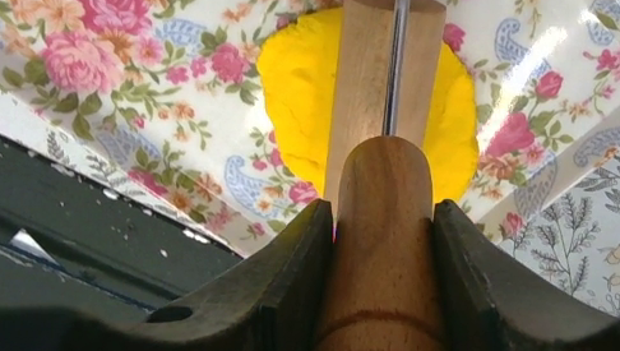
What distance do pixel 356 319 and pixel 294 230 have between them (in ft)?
0.079

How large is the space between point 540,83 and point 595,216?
8.8 cm

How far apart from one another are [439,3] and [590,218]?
0.156m

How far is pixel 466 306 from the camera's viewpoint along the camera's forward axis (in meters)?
0.088

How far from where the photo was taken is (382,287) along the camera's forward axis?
4.38 inches

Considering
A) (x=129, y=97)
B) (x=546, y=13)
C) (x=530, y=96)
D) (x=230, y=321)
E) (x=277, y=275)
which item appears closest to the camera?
(x=230, y=321)

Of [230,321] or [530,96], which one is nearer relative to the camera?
[230,321]

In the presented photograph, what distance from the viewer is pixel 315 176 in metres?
0.272

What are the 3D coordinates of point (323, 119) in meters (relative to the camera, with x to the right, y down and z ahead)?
(0.007, -0.026, 0.253)

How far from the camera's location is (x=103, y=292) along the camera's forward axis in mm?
332

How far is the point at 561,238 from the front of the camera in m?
0.291

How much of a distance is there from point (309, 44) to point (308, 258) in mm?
145

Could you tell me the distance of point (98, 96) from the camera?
27.0 centimetres

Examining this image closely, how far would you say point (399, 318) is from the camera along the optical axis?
106 millimetres

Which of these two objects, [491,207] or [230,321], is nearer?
[230,321]

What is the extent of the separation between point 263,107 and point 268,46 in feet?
0.103

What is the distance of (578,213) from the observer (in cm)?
28.3

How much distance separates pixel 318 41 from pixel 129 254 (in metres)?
0.165

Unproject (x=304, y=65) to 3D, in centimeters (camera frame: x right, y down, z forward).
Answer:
(-0.2, -4.8, 24.2)

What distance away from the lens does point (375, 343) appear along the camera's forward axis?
0.102 meters

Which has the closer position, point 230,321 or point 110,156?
point 230,321

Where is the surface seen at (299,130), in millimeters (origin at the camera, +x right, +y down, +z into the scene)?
(-4, -21, 259)

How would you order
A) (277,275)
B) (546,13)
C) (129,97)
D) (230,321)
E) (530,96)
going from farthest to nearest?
(129,97)
(530,96)
(546,13)
(277,275)
(230,321)
